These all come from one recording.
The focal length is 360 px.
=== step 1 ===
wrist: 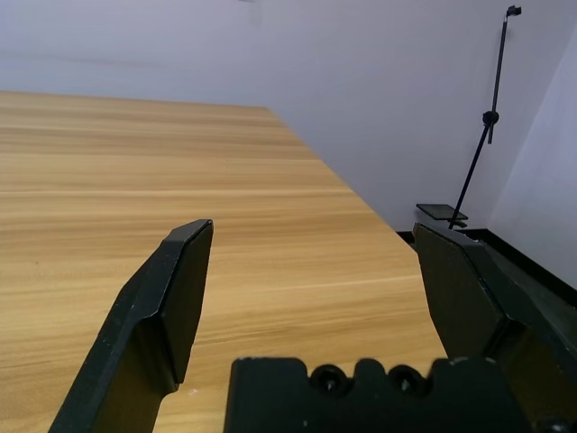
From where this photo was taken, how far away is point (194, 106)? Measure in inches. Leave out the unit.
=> 39
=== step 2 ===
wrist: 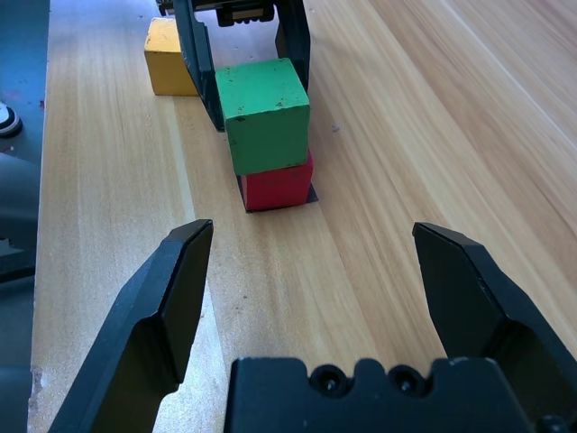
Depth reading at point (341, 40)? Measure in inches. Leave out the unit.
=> 13
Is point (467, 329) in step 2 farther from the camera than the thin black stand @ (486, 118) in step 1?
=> No
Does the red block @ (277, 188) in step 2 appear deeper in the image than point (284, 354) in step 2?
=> Yes
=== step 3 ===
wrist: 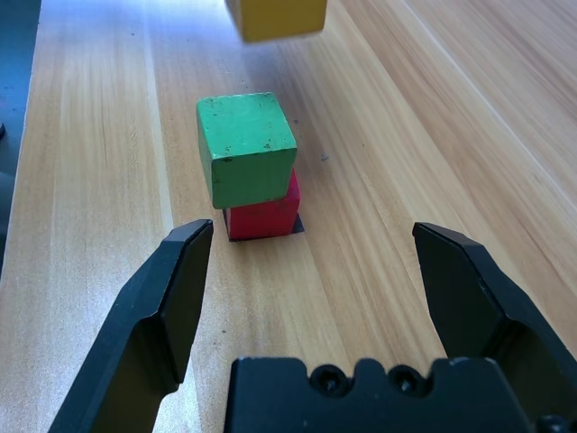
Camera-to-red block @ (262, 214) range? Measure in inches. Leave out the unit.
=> 8
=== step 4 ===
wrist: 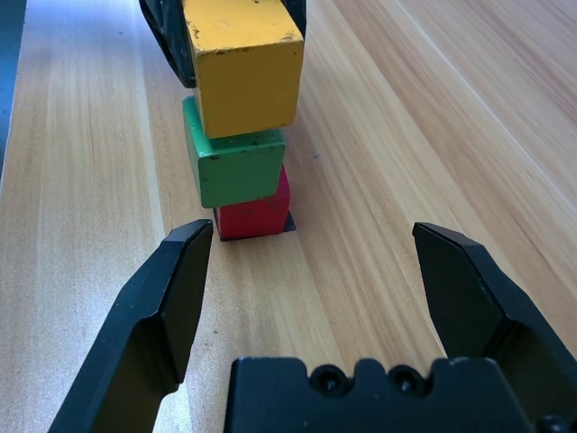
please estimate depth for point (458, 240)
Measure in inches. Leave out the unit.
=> 4
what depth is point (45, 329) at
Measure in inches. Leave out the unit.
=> 7
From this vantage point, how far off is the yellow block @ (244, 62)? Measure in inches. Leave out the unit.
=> 5
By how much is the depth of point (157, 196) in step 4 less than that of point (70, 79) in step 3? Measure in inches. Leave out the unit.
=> 2
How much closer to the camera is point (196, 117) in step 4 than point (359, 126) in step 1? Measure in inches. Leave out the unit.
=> 40
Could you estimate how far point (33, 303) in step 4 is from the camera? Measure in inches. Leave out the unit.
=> 7
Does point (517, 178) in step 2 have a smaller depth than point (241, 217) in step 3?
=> No
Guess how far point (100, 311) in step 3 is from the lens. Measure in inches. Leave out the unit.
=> 7
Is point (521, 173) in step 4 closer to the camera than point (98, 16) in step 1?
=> Yes
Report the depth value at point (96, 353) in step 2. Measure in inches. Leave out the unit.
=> 3
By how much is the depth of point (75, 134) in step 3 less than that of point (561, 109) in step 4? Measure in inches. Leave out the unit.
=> 4
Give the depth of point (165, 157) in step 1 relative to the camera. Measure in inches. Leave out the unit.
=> 25
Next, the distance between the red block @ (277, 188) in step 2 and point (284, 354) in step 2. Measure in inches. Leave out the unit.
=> 4
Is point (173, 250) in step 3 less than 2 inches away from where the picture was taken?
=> No
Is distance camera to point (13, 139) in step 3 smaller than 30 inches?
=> No
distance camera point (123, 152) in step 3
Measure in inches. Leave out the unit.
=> 10
